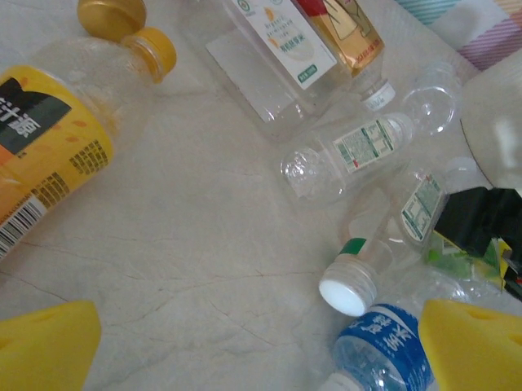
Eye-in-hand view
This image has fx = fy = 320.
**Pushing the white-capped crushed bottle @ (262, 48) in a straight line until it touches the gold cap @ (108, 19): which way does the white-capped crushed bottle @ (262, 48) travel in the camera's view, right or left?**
left

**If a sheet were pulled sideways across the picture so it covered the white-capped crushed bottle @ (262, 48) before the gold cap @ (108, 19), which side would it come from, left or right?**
right

